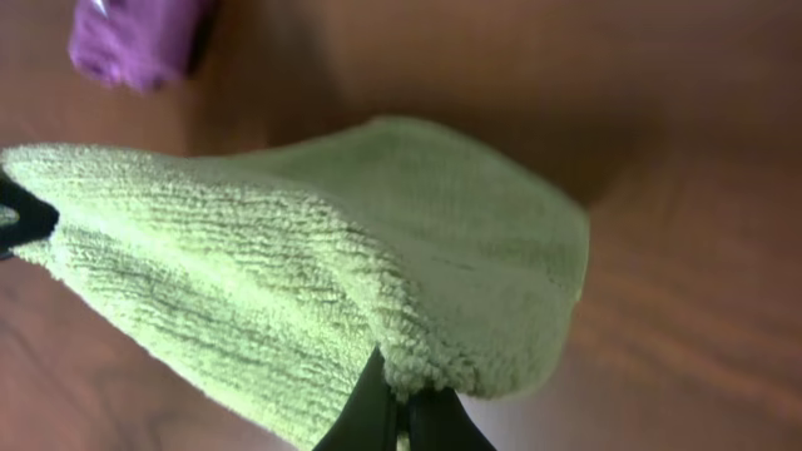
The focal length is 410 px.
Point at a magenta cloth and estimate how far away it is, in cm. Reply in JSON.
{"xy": [132, 39], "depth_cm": 39.1}
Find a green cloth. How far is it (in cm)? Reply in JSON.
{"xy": [268, 261], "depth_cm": 12.5}
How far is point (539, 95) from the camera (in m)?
0.268
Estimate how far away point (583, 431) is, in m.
0.242
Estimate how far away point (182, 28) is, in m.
0.381
